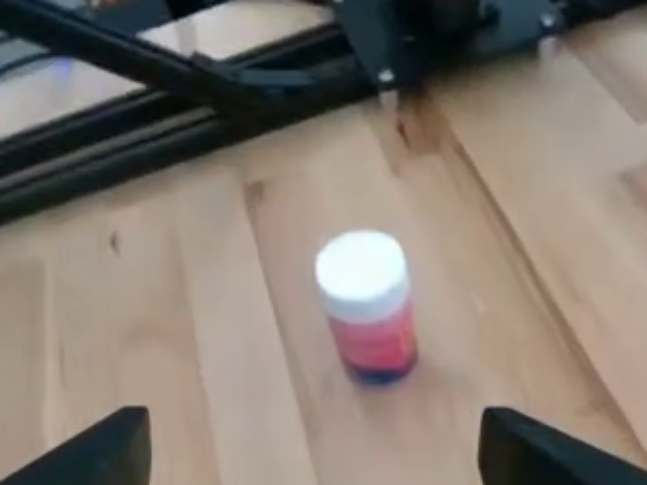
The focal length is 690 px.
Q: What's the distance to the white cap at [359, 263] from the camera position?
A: 0.293 m
